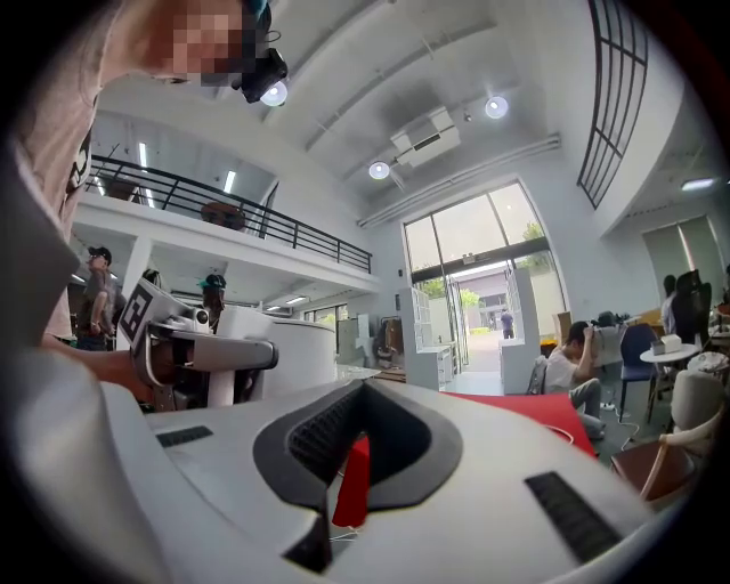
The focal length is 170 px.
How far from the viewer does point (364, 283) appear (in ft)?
13.269

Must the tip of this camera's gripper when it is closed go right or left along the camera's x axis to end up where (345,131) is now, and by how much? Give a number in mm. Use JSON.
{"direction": "left", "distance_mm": 388}

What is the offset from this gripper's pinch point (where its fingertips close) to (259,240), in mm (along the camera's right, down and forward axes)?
(-1802, -925, 2547)

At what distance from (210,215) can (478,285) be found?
534.2 cm

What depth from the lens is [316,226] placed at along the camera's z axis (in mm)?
3646

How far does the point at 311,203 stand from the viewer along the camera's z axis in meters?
3.668

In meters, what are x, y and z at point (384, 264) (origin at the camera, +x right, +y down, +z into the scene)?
(0.515, -0.659, 4.236)

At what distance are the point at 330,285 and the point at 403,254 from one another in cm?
185.5

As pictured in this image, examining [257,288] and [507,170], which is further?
[257,288]

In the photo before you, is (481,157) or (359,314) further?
(359,314)

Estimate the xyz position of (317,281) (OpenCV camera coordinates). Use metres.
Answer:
(-0.984, -0.197, 3.565)

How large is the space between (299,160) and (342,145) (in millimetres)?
1097

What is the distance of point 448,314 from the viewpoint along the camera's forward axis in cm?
337.2

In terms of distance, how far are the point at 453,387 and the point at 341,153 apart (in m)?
5.149

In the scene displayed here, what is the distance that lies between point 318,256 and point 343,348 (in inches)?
98.49

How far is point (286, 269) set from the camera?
117.33 inches

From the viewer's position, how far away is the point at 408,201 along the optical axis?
3.699 metres

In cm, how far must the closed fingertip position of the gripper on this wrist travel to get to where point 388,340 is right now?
384.0

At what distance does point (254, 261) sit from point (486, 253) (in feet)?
13.915

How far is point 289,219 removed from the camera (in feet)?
10.541

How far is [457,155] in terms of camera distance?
9.780 feet

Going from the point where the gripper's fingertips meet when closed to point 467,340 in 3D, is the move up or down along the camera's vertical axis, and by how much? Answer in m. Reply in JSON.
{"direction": "down", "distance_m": 0.986}

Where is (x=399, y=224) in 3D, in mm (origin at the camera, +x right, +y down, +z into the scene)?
(890, -1665, 4114)

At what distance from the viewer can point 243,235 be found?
8.118ft

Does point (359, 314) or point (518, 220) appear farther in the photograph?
point (359, 314)
